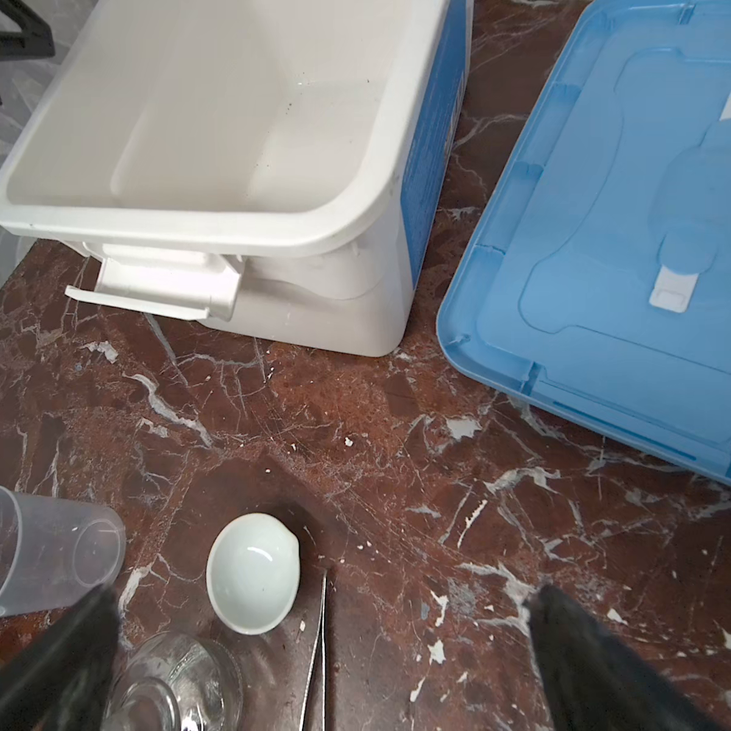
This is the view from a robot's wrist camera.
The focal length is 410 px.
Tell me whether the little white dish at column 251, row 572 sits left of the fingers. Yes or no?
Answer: yes
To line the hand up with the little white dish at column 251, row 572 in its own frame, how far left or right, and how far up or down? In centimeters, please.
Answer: 4.3 left, then 14.9 down
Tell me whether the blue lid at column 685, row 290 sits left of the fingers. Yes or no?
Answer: no
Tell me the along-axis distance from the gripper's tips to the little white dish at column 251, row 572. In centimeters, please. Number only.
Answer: 12.6
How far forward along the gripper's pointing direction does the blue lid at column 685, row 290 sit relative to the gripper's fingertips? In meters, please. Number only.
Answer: 0.180
